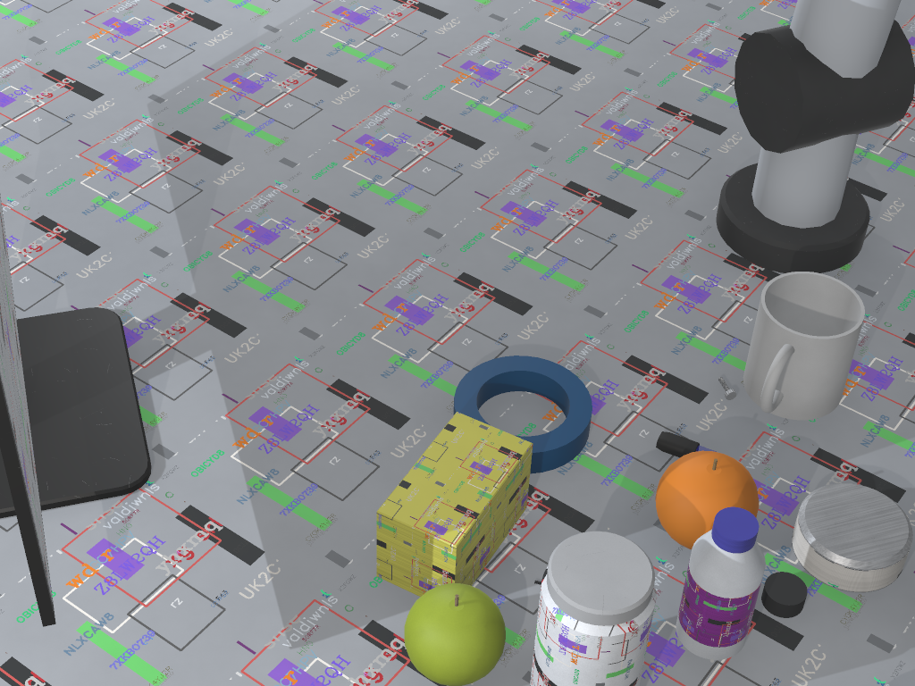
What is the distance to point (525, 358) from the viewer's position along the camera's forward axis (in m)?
1.288

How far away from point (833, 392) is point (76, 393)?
621 millimetres

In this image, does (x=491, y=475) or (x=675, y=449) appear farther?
(x=675, y=449)

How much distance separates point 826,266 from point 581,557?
1.768 feet

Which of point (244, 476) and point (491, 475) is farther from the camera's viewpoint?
point (244, 476)

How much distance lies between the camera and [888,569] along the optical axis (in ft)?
3.707

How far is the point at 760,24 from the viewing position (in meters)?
1.750

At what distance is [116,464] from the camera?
3.946 feet

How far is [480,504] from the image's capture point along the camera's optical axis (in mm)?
1101

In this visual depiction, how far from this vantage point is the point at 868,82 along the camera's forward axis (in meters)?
1.311

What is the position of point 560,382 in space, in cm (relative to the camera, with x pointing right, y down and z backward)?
(8.5, 3.3, -126.8)

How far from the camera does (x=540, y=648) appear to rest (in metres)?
1.019

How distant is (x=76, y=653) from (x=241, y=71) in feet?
2.481

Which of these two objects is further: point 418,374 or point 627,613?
point 418,374

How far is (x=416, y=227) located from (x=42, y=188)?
36.2cm

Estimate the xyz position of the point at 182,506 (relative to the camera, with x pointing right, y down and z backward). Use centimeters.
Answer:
(-21.2, 12.6, -118.7)

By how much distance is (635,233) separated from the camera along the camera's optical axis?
57.39 inches

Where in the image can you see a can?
(852, 537)
